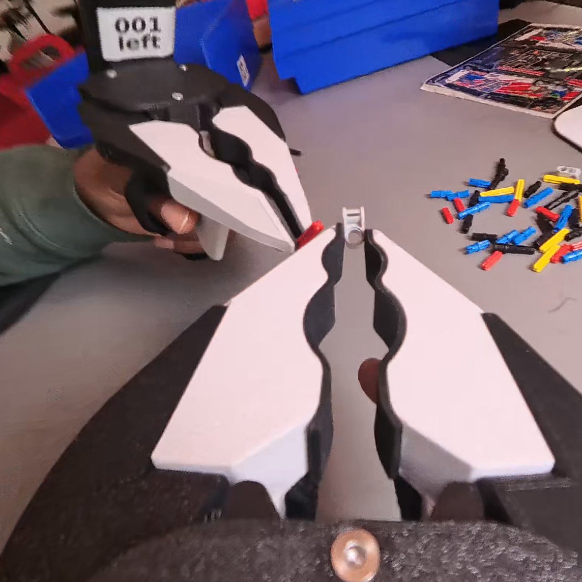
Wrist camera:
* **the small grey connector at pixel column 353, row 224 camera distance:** 148 mm.
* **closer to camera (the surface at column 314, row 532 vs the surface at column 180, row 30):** The surface at column 314, row 532.
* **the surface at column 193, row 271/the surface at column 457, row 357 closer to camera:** The surface at column 457, row 357.
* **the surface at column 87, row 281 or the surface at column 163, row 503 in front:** The surface at column 163, row 503.
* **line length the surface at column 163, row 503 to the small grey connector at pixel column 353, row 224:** 108 mm.
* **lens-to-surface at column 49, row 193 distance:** 309 mm.
